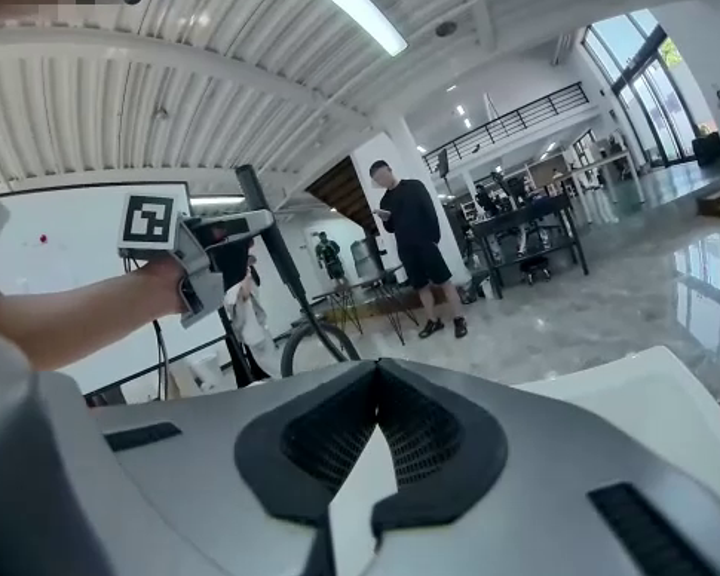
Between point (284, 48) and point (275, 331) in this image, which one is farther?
point (275, 331)

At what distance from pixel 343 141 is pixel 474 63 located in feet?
7.066

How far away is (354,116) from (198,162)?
221.8 centimetres

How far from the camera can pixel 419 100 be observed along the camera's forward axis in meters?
2.221

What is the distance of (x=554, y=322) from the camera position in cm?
136.4

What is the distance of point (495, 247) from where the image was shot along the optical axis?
248.2cm

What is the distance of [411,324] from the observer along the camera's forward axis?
2.724 meters

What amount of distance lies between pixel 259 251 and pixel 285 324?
1.623 m

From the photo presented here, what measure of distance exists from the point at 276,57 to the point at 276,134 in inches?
49.07

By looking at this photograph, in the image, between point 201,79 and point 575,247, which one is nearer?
point 201,79

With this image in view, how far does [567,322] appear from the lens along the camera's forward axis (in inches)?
49.97

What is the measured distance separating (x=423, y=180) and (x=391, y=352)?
216.0 centimetres

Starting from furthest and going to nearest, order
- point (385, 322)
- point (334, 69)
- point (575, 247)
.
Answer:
1. point (385, 322)
2. point (575, 247)
3. point (334, 69)

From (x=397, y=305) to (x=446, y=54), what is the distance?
3.485 m

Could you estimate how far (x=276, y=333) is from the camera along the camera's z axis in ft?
14.921

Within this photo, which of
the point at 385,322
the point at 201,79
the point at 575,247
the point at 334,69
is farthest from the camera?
the point at 385,322

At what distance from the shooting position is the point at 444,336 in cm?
208.0

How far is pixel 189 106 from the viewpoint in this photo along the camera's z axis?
1452 millimetres

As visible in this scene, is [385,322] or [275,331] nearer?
[385,322]

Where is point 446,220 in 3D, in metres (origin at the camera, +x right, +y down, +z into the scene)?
(1.098, -0.843, 2.630)

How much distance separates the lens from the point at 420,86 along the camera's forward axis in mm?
2099

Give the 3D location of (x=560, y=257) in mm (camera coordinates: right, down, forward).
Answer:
(2341, -268, 2043)

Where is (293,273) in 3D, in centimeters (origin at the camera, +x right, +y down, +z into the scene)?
(-10.1, -2.0, 33.5)
